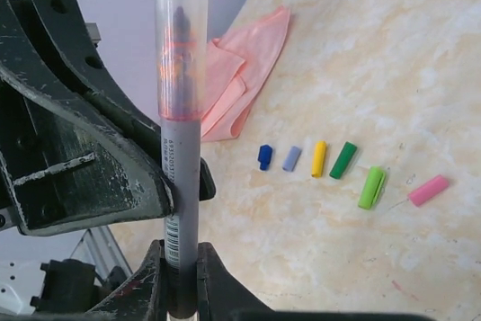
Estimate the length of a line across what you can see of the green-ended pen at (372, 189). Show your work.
Actual size: about 4.3 cm
Endpoints: (365, 209), (380, 167)
Size in pixels = sqrt((380 - 365)^2 + (209 - 167)^2) = 45 px
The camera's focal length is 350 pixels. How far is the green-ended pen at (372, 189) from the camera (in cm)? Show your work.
Depth = focal length * actual size / size in pixels = 350 * 4.3 / 45 = 33.4 cm
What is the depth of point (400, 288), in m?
0.29
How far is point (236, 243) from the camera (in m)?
0.45
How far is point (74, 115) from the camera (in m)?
0.11
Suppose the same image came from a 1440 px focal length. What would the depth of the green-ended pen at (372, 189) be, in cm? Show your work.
Depth = focal length * actual size / size in pixels = 1440 * 4.3 / 45 = 137.6 cm
